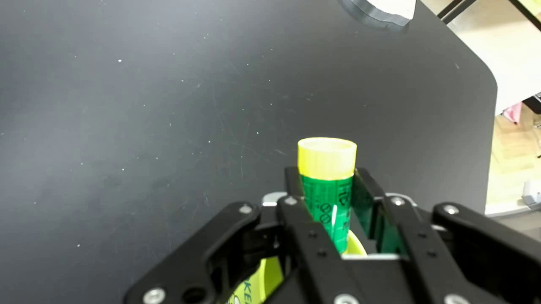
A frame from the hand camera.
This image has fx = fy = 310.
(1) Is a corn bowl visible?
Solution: no
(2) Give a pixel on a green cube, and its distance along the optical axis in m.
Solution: not found
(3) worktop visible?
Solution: yes
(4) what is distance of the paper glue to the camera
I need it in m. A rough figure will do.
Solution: 0.16 m
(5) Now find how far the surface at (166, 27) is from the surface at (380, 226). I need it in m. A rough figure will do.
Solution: 0.31 m
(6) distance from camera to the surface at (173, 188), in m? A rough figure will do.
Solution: 0.27 m
